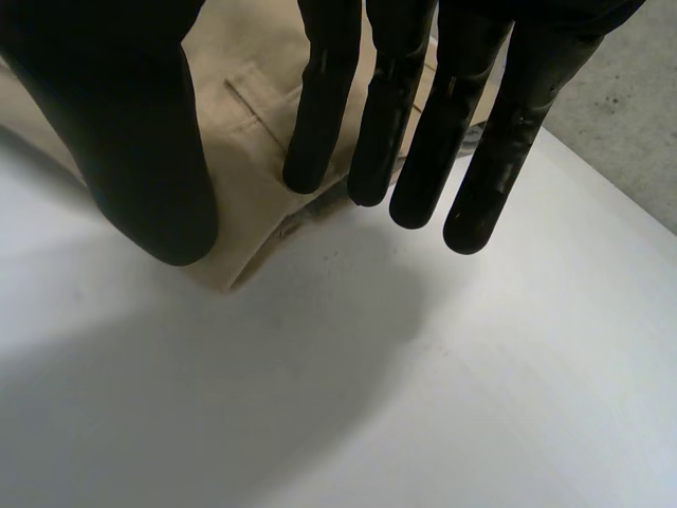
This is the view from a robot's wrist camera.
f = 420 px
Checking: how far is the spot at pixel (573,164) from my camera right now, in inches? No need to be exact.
21
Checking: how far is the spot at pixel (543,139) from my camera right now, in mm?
557
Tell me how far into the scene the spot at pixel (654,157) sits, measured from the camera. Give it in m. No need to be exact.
0.53
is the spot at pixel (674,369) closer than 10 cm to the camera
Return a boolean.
false
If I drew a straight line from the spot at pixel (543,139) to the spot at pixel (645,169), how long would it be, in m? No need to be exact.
0.13
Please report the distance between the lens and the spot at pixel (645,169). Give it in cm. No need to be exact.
54
